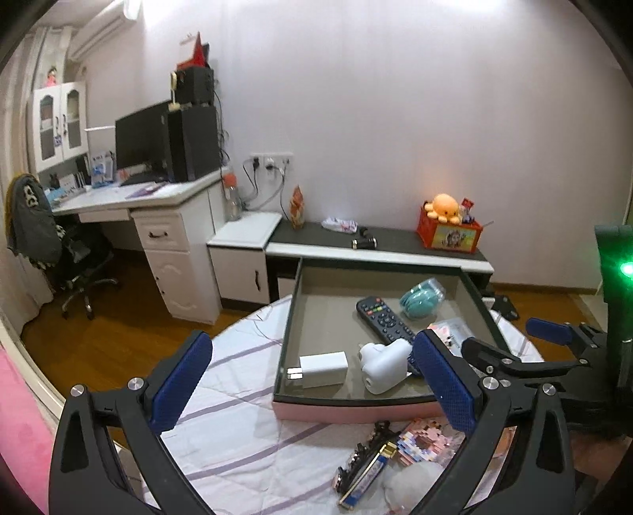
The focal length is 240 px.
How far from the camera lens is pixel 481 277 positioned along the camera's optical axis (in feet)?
3.417

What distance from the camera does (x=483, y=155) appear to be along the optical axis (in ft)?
3.437

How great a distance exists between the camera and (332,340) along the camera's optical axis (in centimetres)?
31.2

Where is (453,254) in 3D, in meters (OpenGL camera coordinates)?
(0.750, 0.031, -1.121)

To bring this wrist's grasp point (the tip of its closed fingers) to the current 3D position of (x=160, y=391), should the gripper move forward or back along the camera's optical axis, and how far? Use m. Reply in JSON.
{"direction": "back", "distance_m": 0.070}

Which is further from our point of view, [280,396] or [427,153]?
[427,153]

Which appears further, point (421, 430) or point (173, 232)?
point (173, 232)

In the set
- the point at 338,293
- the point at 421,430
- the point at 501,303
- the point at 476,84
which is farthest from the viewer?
the point at 501,303

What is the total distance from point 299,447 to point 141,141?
1.605 metres

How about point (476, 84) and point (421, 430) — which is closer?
point (421, 430)

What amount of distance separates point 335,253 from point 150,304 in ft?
3.974

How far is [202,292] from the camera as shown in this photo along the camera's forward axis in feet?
3.677

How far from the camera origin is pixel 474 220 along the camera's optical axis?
3.732ft

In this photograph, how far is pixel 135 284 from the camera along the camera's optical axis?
1470 millimetres

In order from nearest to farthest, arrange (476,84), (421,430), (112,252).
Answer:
(421,430), (476,84), (112,252)

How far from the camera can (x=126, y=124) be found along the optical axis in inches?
39.83

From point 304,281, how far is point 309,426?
0.753 ft

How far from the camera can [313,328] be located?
33.2 centimetres

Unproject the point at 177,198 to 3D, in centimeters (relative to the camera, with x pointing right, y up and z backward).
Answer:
(-53.7, 25.3, -86.0)

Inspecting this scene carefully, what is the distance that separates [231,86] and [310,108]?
0.469 metres

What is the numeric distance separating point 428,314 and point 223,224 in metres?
1.188

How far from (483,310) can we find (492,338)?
0.162 ft

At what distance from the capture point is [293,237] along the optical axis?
4.039 ft

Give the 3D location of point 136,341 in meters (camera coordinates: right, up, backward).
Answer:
(-0.979, -0.453, -1.057)

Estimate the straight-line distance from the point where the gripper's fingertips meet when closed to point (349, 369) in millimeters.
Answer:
179

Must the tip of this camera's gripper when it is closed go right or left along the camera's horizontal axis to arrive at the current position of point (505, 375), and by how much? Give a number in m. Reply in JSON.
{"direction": "right", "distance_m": 0.111}

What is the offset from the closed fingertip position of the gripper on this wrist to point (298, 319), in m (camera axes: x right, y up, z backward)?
(-0.017, -0.048, -0.208)
